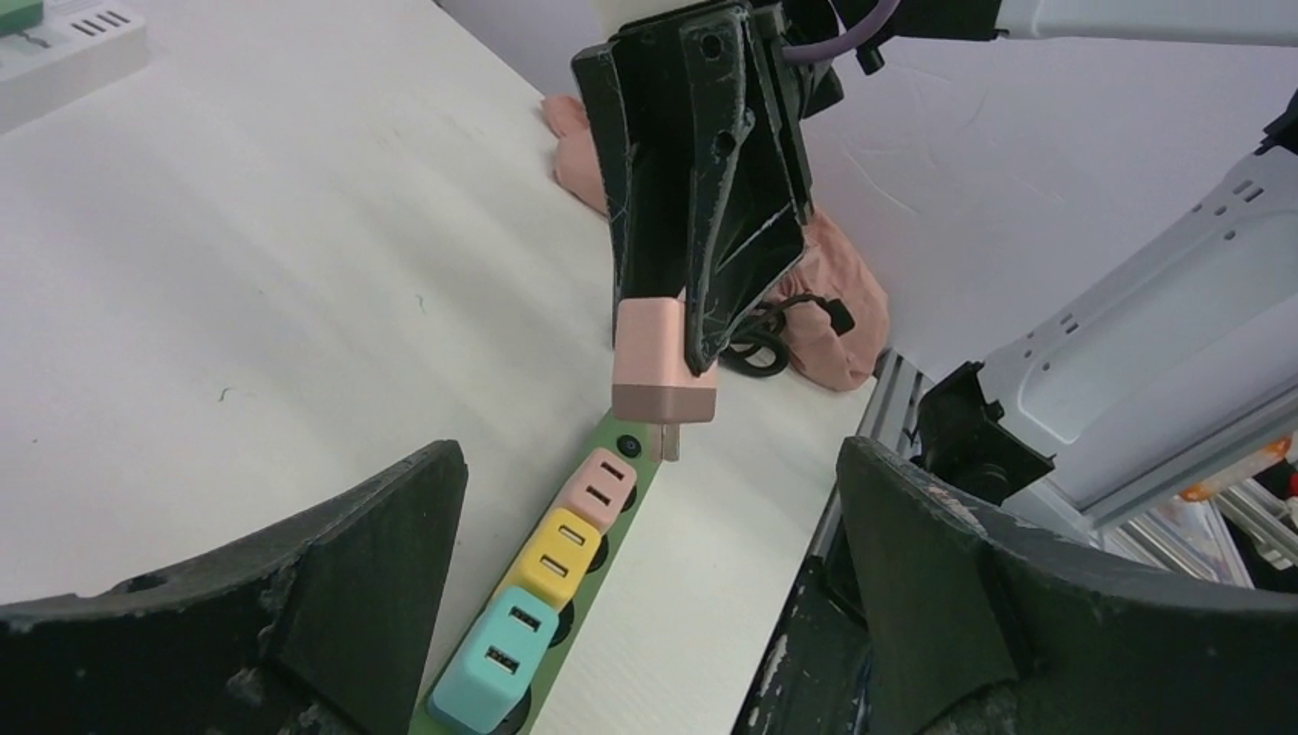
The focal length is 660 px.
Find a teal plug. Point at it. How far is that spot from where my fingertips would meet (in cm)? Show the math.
Where the fingertips would meet: pixel (650, 453), depth ~ 14.9 cm
Teal plug: pixel (484, 682), depth ~ 22.5 cm
Ahead = object depth - fingertip depth = 22.5 - 14.9 = 7.6 cm
Right of the fingertips ~ -5.8 cm
Down from the fingertips ~ 8.8 cm
Total distance = sqrt(ahead**2 + right**2 + down**2) = sqrt(7.6**2 + (-5.8)**2 + 8.8**2) = 13.0 cm
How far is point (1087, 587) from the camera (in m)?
0.068
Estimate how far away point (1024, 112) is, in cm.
62.5
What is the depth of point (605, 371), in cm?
48.5
